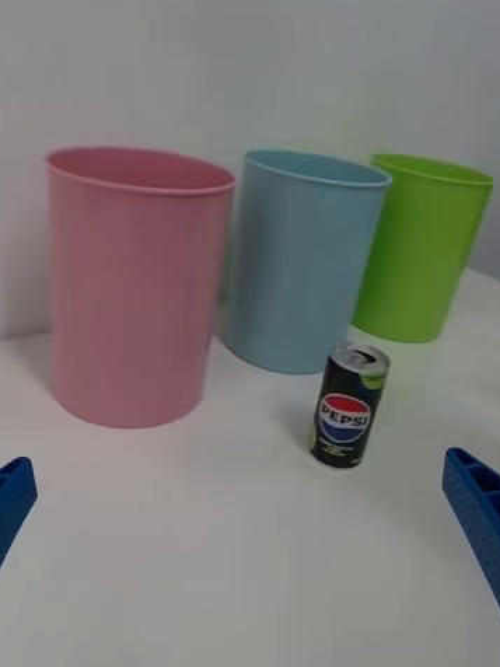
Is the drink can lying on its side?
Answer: No, it is standing upright.
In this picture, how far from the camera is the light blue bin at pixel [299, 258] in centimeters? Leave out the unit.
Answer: 53.7
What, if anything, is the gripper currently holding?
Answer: The gripper does not appear to be holding anything.
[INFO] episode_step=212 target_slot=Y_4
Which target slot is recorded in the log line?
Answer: The recorded target slot is Y_4.
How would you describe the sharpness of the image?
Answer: Somewhat soft and slightly blurry.
